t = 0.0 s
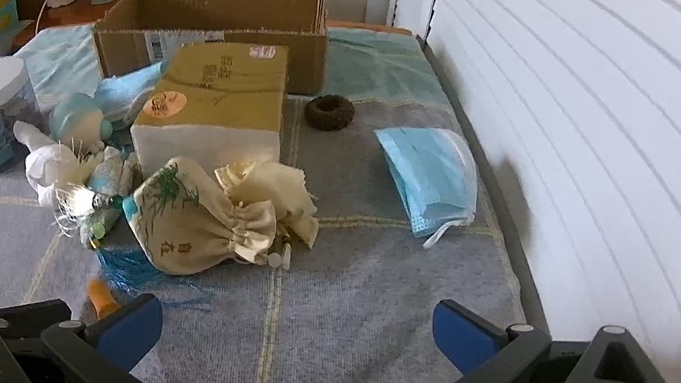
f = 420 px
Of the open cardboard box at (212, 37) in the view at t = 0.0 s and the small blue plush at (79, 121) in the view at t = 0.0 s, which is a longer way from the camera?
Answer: the open cardboard box
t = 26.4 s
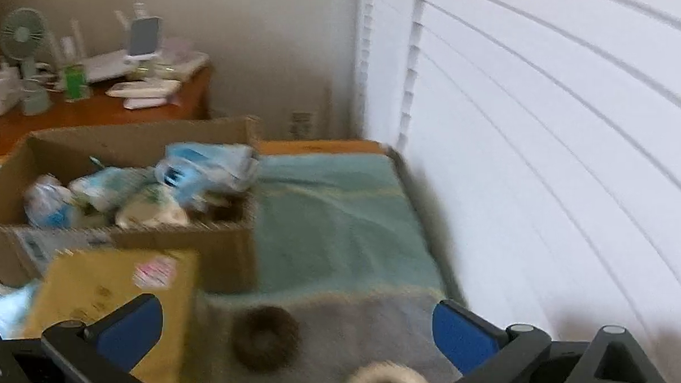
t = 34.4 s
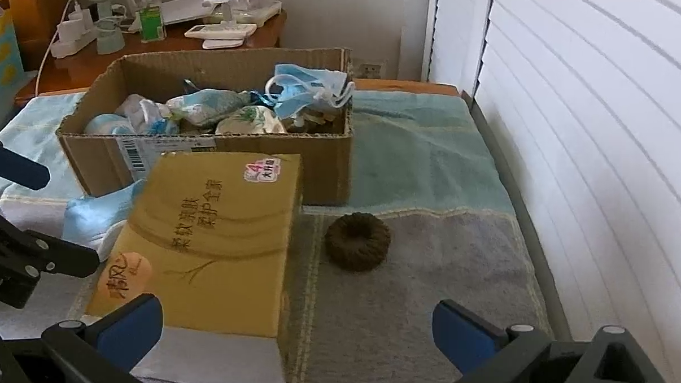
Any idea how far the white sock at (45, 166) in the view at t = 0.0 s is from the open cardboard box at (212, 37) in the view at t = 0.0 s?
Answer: 18.5 cm
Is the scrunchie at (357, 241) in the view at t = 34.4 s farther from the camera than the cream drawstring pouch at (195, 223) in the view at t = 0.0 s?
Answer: yes
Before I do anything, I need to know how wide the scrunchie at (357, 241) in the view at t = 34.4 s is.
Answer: 4.3 cm
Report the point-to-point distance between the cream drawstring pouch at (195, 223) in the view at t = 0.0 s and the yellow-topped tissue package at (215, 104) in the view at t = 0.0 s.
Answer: 8.2 cm
